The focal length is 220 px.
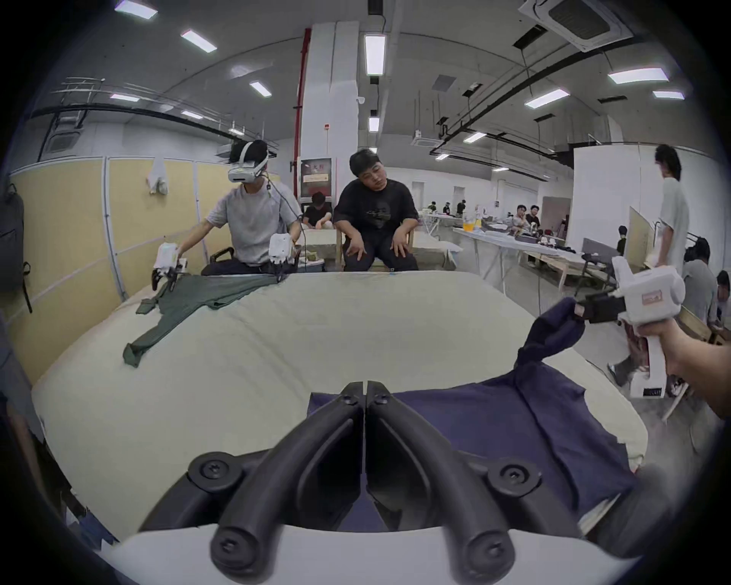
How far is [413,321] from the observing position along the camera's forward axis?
0.661 m

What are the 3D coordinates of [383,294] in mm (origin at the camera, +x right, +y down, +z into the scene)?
(72, 6, 848)

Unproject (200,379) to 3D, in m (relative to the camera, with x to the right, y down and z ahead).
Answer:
(-0.379, 0.199, 0.379)

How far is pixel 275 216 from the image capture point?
1.183 metres

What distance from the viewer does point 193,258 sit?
153.8cm

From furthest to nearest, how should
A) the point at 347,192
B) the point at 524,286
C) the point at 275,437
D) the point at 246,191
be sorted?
the point at 524,286 → the point at 347,192 → the point at 246,191 → the point at 275,437

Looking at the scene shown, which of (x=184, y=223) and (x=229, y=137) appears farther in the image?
(x=229, y=137)

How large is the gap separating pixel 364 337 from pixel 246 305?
46.6 cm

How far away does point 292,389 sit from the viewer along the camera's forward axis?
39.6 centimetres

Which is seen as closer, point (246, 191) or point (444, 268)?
point (246, 191)

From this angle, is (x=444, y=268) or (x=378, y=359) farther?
(x=444, y=268)

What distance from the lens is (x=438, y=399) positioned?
1.209 feet

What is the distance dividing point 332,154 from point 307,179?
705mm

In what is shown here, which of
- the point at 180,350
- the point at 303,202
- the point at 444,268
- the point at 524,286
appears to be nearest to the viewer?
the point at 180,350

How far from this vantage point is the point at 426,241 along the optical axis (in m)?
2.132

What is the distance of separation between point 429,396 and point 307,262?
1616 millimetres

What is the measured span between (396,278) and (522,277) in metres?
2.921

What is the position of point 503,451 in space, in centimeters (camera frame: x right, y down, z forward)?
(22.9, 26.3, 24.7)

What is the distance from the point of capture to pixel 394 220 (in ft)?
4.813

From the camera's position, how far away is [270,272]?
1.100 metres

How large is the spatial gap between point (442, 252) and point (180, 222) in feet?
7.615

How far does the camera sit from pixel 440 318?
675mm

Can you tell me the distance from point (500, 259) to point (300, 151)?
377.6 centimetres
